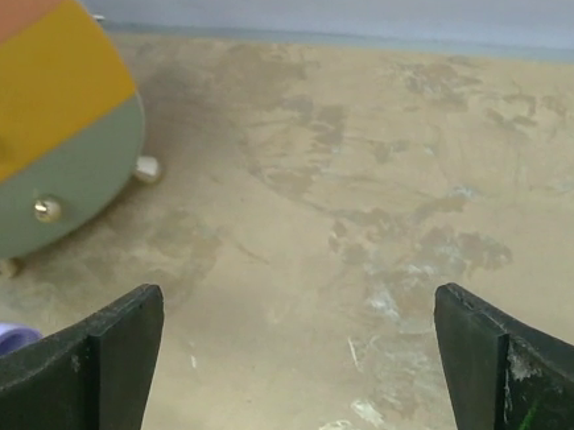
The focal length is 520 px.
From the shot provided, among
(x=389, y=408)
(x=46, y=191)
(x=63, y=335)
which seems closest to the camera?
(x=63, y=335)

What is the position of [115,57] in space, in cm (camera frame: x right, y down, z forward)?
(-12.2, -11.2, 37.8)

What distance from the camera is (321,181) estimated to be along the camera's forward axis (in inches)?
16.56

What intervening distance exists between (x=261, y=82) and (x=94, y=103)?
0.592ft

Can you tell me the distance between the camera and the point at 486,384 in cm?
10.7

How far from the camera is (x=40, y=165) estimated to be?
15.51 inches

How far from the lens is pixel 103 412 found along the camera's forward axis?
105mm

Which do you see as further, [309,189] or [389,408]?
[309,189]

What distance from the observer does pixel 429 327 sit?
1.064ft

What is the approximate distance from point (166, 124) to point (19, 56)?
190 millimetres

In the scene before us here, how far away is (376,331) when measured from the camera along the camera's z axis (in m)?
0.334

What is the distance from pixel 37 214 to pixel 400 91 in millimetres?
315

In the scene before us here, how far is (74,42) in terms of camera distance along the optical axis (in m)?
0.357

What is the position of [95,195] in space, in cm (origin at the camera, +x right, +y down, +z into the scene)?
(-16.0, -1.6, 43.7)

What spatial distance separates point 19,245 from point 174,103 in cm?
20.7

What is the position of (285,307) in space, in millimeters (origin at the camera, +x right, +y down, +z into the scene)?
(-1, 66, 365)

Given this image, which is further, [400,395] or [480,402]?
[400,395]

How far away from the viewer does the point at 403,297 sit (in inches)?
13.46

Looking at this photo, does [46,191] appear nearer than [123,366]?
No

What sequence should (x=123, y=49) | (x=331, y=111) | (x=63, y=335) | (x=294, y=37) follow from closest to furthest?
(x=63, y=335) → (x=331, y=111) → (x=294, y=37) → (x=123, y=49)

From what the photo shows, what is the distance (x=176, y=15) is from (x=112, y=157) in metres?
0.293

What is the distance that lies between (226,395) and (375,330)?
0.356 ft

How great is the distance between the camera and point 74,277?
44.7 centimetres
